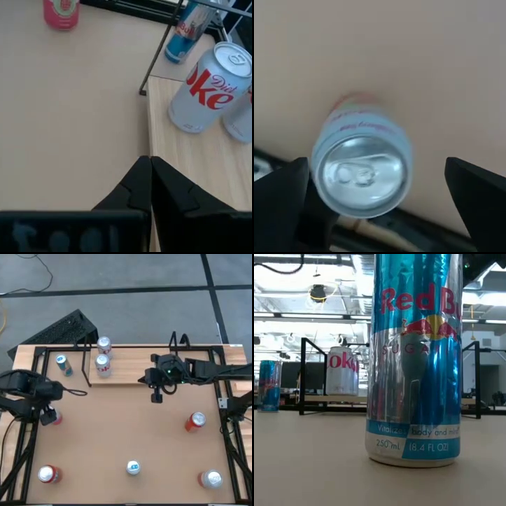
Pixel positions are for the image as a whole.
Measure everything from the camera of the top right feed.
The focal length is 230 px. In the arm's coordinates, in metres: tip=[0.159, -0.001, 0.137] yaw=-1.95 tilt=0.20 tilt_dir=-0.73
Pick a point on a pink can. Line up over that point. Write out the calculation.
Pink can: pixel (359, 166)
Spot straight below the gripper: (369, 151)
Gap right in the picture ≈ -0.006 m
Gap up in the picture ≈ -0.010 m
Picture right, in the arm's axes = (cos(yaw), sin(yaw)) = (cos(-1.95), sin(-1.95)) = (-0.370, -0.929)
Picture up, in the arm's axes = (-sin(yaw), cos(yaw)) = (0.929, -0.370)
Move = gap right × picture right + gap up × picture up = -0.006 × (-0.370, -0.929) + (-0.010) × (0.929, -0.370) = (-0.007, 0.009) m
Target = tip + move = (0.159, -0.001) + (-0.007, 0.009) = (0.152, 0.008) m
Length of the move = √((-0.007)² + 0.009²) = 0.011 m
Lined up before the move (within 0.02 m)? 0.011 < 0.02, so yes
